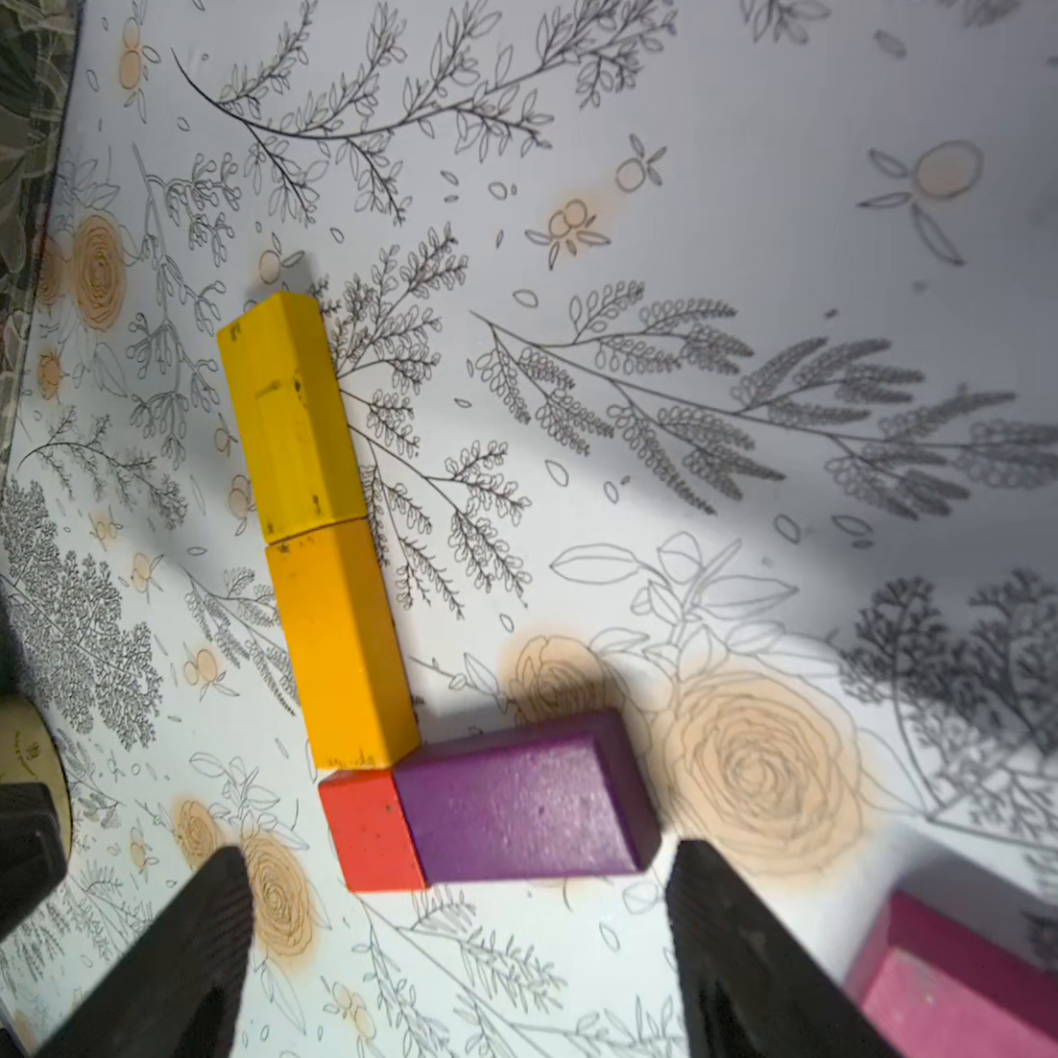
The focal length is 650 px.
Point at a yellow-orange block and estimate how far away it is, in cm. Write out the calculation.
Pixel: (322, 565)
Opposite edges: (292, 662), (396, 637)
Apparent size = √((396 - 292)² + (662 - 637)²) = 107 px
Actual size ≈ 3.0 cm
Distance = focal length · actual size / apparent size = 650 · 3.0 / 107 = 18.2 cm
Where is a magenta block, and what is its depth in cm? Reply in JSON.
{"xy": [974, 1014], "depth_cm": 10.0}
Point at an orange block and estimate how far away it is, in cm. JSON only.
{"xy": [372, 841], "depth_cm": 17.3}
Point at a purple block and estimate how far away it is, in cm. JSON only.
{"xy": [526, 802], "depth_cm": 14.4}
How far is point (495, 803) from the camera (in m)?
0.148
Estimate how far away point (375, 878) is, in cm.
17.4
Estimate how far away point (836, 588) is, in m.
0.117
